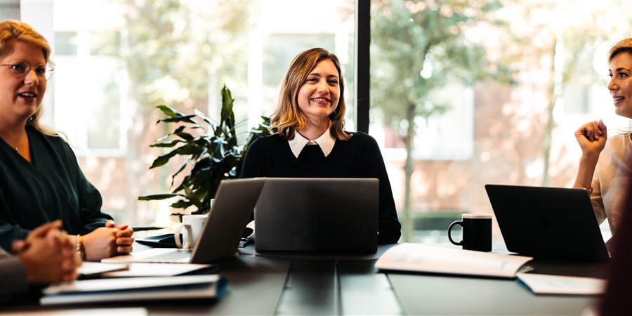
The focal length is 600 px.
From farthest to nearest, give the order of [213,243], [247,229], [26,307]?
[247,229]
[213,243]
[26,307]

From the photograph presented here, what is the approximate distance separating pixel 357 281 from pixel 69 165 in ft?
3.87

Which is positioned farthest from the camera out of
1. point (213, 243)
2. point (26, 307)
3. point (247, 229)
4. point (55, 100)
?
point (55, 100)

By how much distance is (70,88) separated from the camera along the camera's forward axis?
11.5 ft

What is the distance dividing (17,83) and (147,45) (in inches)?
78.1

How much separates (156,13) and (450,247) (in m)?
2.59

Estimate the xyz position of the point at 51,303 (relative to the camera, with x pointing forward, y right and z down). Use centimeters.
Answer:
(111, -49, 27)

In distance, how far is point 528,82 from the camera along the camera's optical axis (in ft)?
13.1

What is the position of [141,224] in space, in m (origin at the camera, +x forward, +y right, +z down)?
(3.71, -1.09, 0.41)

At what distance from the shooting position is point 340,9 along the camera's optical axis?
11.3ft

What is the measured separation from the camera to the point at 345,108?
2564 millimetres

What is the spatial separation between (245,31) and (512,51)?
177cm

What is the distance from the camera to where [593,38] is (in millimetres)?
3756

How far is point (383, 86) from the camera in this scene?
11.8ft

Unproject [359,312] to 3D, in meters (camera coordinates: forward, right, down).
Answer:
(1.10, 0.08, 0.29)

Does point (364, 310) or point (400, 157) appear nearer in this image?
point (364, 310)

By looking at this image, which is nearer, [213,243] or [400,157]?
[213,243]

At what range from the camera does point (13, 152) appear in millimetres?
1797

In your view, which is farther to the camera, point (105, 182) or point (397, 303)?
point (105, 182)

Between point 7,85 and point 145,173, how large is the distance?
203 centimetres

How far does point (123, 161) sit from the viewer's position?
3.76 meters

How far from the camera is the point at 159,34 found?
3.66 m

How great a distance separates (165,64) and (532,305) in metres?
2.97
